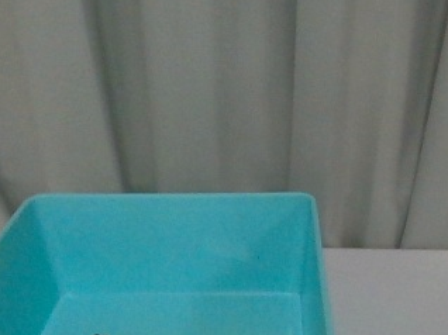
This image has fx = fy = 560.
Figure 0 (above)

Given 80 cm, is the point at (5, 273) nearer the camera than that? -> yes
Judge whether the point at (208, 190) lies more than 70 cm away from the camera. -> no
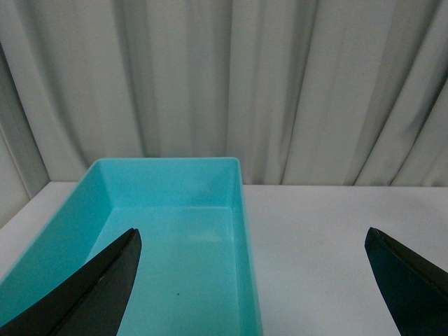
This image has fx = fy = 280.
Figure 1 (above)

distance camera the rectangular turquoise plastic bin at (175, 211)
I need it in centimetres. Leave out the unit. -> 50.9
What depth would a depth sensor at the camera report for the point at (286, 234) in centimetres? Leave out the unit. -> 47.3
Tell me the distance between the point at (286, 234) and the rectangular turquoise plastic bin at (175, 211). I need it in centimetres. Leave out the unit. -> 20.1
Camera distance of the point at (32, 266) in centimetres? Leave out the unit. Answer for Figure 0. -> 48.2
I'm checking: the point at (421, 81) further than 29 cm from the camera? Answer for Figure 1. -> yes
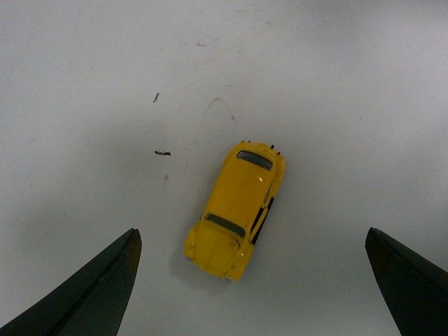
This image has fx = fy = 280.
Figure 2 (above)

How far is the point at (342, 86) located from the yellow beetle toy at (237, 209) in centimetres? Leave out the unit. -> 13.5
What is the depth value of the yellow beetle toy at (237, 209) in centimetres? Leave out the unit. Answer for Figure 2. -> 17.4
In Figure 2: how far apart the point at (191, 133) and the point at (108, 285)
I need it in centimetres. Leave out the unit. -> 16.4
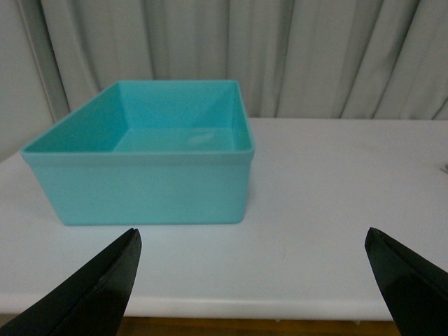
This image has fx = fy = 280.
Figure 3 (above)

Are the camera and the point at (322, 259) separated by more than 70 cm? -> no
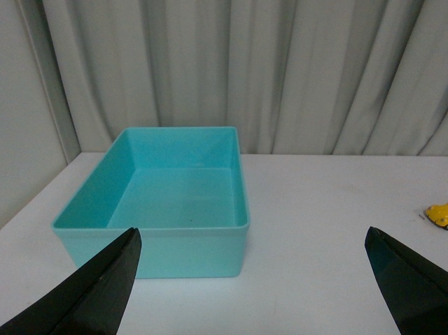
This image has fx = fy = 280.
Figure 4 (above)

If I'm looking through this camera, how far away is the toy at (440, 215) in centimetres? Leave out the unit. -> 48.2
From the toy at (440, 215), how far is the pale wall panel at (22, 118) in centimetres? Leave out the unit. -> 77.6
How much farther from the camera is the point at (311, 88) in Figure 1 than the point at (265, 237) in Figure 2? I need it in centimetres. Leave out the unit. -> 26.4
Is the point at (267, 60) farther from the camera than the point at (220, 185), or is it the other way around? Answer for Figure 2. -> point at (267, 60)
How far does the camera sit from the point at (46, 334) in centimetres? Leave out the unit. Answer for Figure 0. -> 48.4
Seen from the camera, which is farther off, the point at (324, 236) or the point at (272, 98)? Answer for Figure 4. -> point at (272, 98)
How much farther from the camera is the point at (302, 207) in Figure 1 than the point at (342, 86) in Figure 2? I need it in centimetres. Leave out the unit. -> 31.1
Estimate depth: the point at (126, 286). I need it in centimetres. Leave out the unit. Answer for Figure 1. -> 8.8
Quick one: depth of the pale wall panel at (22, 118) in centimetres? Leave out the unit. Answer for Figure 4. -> 51.8
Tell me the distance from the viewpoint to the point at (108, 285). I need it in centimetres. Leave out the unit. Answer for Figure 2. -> 7.7
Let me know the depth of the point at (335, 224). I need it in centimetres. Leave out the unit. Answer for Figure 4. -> 49.6
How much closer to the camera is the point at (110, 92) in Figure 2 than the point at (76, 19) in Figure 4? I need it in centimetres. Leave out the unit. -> 27.4
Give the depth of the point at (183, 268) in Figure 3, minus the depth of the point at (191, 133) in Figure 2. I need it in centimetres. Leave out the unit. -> 6.7
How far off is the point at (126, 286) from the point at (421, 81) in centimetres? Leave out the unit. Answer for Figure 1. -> 54.9
